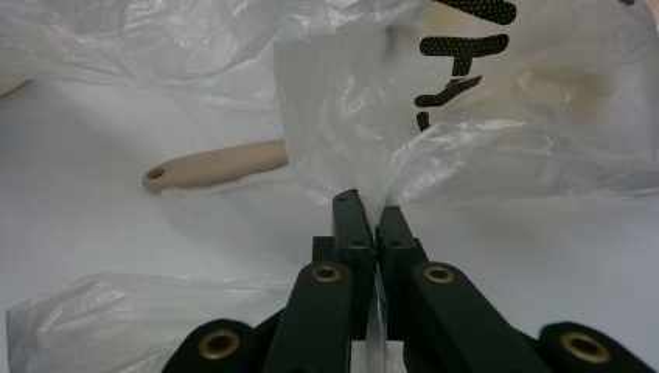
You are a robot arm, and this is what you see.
- what depth is the wooden handle at (213, 165) at
- 8.6 inches
- Would you say the spot at pixel (463, 350) or the spot at pixel (512, 292) is farther from the camera?
- The spot at pixel (512, 292)
- What's the camera depth reading for the spot at pixel (47, 306)?
- 6.9 inches
